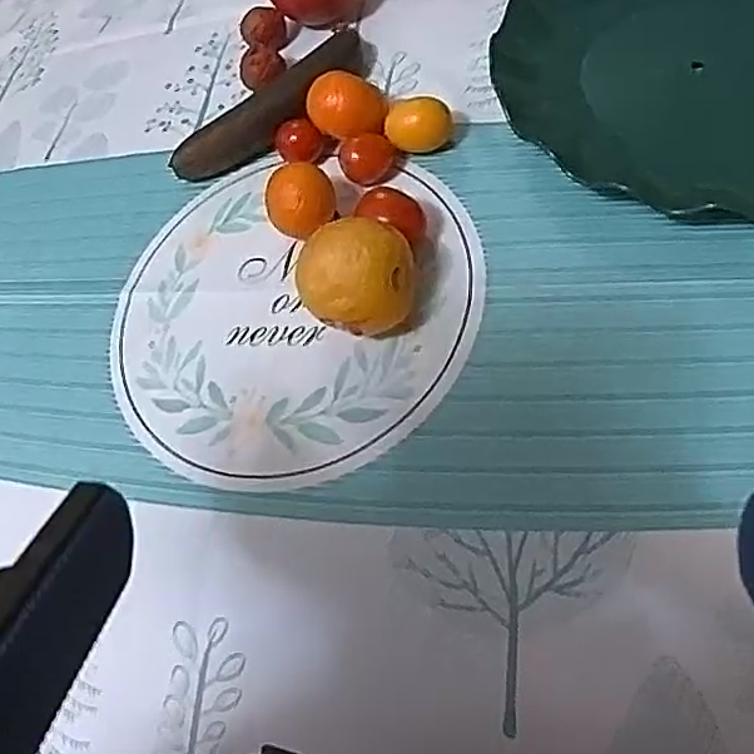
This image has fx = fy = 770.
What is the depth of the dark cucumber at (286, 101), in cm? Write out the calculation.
Real span: about 13.6 cm
Edges: (180, 177), (361, 48)
Span in pixels = sqrt((361 - 180)^2 + (177 - 48)^2) = 222 px
Depth = focal length * real span / span in pixels = 770 * 13.6 / 222 = 47.2 cm
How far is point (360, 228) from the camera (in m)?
0.34
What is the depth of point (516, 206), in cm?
39.0
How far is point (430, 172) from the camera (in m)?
0.41
